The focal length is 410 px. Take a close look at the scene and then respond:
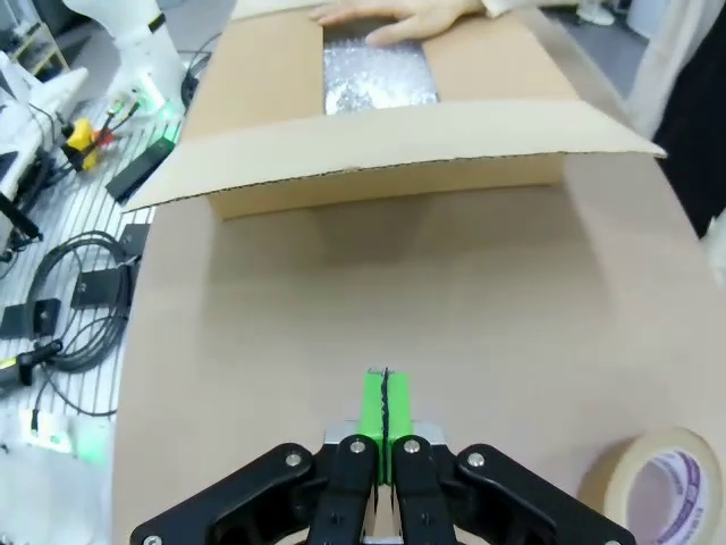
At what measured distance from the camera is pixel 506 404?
290 millimetres

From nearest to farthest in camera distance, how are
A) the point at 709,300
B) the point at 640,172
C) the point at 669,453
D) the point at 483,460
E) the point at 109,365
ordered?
the point at 483,460
the point at 669,453
the point at 709,300
the point at 640,172
the point at 109,365

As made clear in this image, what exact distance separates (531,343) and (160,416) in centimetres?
31.2

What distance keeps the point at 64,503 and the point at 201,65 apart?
84.3cm

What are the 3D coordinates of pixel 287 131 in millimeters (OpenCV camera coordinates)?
(-54, -106, 274)

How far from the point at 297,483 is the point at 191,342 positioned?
27.6cm

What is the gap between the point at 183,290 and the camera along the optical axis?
363 millimetres

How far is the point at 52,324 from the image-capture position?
51.5 centimetres

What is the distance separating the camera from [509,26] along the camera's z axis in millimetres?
374

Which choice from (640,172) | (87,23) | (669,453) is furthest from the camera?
(87,23)

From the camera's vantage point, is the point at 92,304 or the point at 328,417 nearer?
the point at 328,417

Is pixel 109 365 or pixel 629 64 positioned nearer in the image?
pixel 109 365

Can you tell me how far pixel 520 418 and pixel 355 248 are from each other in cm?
20.2

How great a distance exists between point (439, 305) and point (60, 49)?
495.4 centimetres

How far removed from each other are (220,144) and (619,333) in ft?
1.173

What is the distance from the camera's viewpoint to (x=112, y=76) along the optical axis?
2391 millimetres

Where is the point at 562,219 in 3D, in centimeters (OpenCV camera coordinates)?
(19.2, -6.0, 36.7)

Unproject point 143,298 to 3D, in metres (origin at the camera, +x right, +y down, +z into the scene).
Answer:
(-0.215, 0.016, 0.362)

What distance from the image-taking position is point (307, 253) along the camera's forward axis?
371mm

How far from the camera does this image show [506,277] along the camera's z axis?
34.2 cm

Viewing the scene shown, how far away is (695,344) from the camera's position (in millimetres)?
290

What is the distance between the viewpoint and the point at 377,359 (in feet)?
1.042
